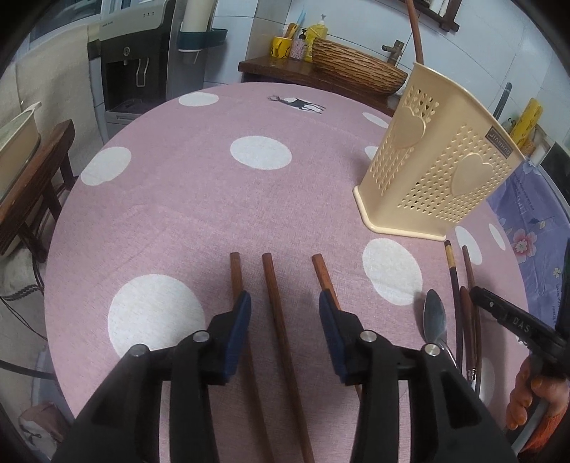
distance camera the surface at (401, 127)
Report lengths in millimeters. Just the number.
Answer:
150
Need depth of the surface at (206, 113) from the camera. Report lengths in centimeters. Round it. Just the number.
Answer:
28
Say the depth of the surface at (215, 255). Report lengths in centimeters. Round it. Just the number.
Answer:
15
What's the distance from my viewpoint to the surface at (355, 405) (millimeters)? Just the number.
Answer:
105
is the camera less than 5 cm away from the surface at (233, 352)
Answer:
No
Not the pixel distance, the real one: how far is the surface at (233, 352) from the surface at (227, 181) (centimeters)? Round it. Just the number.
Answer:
16
